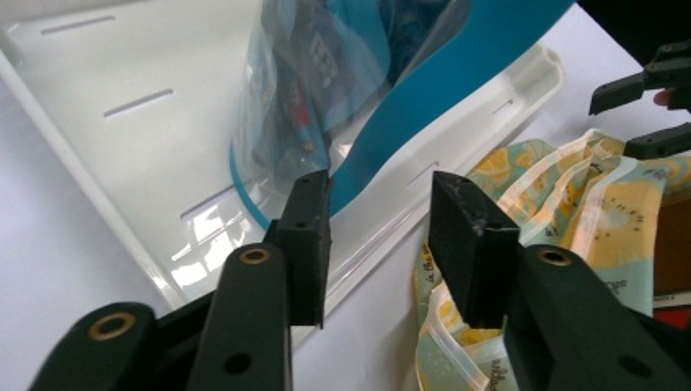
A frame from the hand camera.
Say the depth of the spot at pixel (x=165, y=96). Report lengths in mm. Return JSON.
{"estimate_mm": 186}
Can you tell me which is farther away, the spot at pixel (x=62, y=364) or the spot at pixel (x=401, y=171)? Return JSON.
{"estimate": "spot at pixel (x=401, y=171)"}
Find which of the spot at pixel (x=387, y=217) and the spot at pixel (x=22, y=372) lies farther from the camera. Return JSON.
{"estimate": "spot at pixel (x=387, y=217)"}
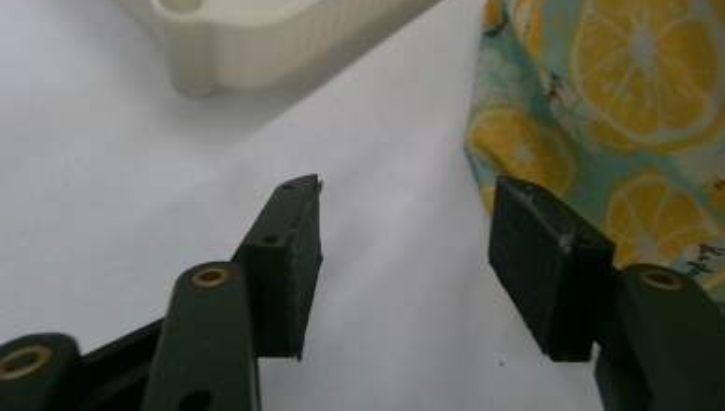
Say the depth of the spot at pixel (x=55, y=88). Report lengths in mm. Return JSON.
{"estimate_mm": 141}
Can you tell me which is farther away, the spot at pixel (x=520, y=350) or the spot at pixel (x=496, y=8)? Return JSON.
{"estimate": "spot at pixel (x=496, y=8)"}
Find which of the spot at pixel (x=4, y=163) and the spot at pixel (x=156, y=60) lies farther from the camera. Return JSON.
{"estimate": "spot at pixel (x=156, y=60)"}
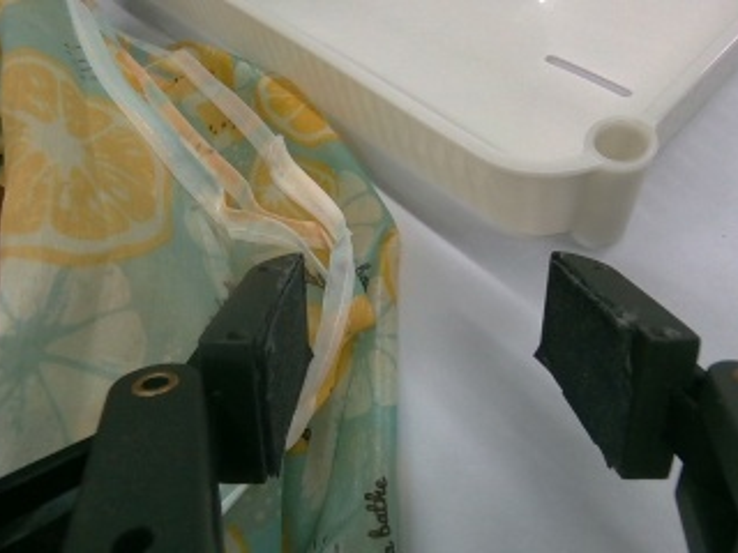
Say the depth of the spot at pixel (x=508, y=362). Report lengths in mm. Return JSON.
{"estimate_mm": 137}
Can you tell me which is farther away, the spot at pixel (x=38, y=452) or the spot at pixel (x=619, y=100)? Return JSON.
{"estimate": "spot at pixel (x=619, y=100)"}
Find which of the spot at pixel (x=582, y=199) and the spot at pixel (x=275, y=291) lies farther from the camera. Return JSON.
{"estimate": "spot at pixel (x=582, y=199)"}
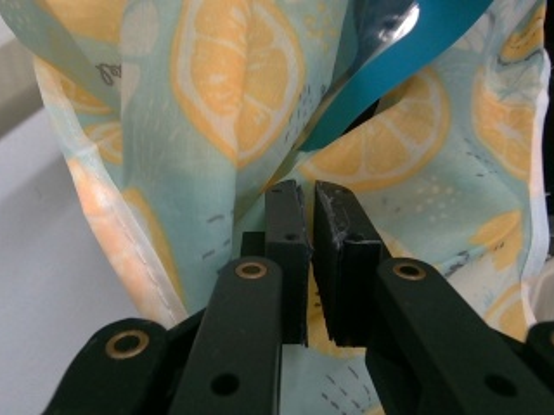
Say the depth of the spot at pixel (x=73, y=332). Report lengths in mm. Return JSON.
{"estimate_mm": 153}
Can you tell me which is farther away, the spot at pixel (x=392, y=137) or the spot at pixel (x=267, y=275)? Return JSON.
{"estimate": "spot at pixel (x=392, y=137)"}
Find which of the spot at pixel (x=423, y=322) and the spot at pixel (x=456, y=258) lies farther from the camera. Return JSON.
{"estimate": "spot at pixel (x=456, y=258)"}
